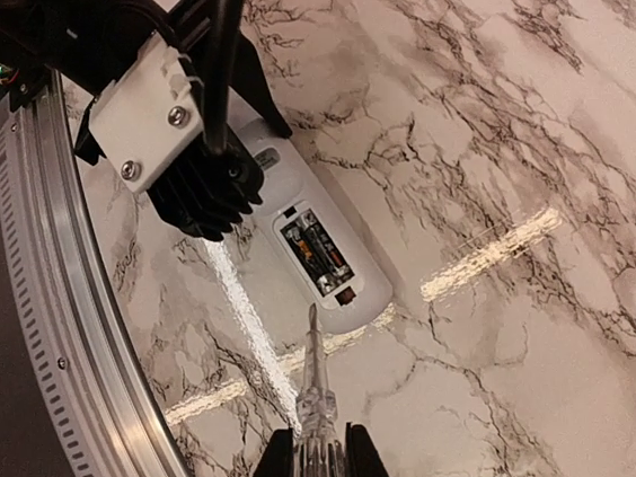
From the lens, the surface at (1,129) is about thirty-five centimetres away.
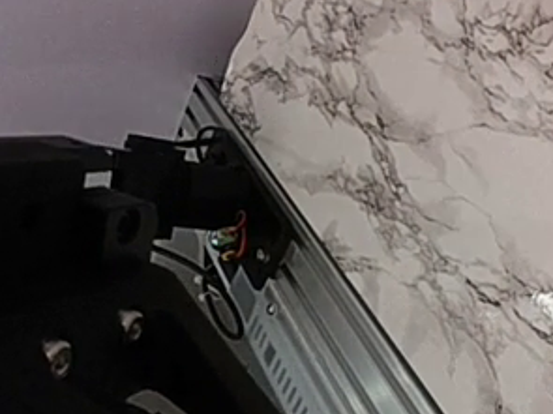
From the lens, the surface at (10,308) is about ten centimetres away.
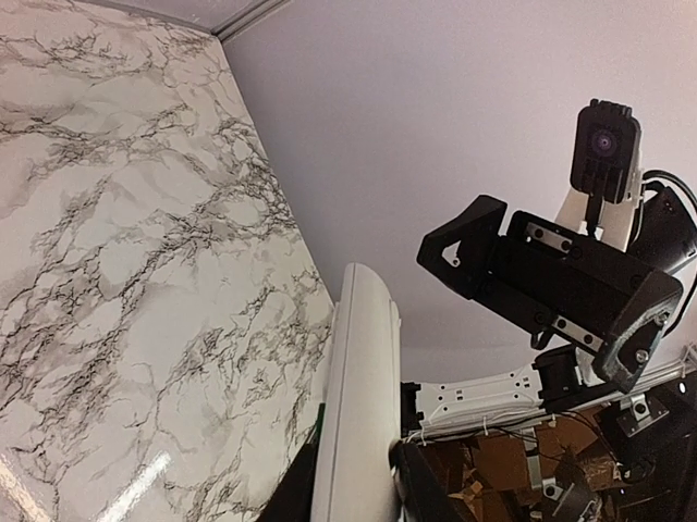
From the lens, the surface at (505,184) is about sixty-one centimetres away.
